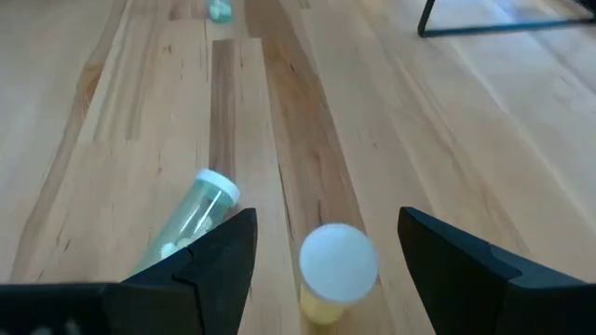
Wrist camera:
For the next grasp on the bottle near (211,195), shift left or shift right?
For the bottle near (211,195), it's left.

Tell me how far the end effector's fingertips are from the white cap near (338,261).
I'd put it at 1.6 cm.

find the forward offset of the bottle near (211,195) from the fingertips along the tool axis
Estimated 4.8 cm.

